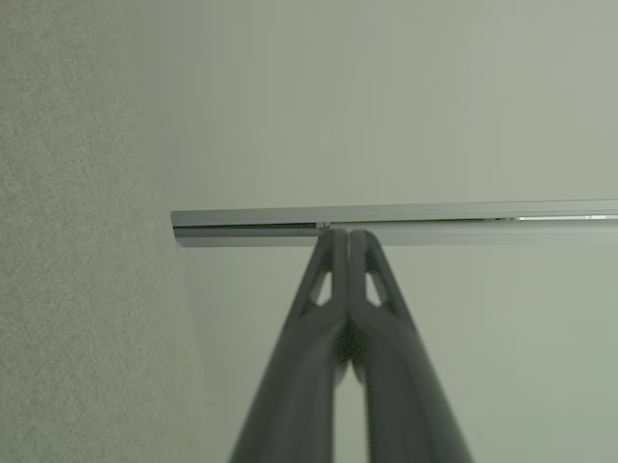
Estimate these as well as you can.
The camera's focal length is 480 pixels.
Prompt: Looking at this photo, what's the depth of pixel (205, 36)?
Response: Roughly 637 mm.

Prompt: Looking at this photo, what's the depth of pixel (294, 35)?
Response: Roughly 624 mm.

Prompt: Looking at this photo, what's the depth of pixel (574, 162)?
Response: Roughly 643 mm.

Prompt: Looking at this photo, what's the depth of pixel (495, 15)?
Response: Roughly 577 mm.

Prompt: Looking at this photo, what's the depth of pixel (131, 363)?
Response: Roughly 342 mm.

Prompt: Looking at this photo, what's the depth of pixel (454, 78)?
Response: Roughly 621 mm.

